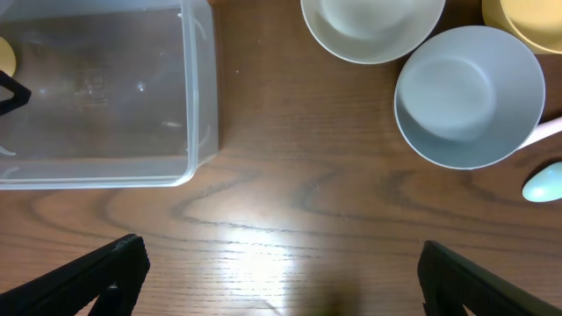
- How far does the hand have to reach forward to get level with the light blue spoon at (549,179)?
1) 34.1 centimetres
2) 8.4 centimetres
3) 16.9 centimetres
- 3) 16.9 centimetres
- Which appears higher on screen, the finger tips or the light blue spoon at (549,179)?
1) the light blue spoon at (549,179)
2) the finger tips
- 1) the light blue spoon at (549,179)
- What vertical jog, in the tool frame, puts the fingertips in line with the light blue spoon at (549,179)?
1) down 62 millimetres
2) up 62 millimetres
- 1) down 62 millimetres
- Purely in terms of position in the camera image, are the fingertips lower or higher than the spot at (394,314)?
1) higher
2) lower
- 1) higher
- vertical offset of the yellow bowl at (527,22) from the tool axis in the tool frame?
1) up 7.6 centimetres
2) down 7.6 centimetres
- 1) up 7.6 centimetres
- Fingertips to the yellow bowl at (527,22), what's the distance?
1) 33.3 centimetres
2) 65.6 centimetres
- 1) 33.3 centimetres
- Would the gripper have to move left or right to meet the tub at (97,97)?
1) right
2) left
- 2) left
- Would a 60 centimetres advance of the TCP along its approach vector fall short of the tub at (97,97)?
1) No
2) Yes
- 1) No
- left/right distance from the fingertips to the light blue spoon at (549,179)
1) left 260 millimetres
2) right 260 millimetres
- 2) right 260 millimetres
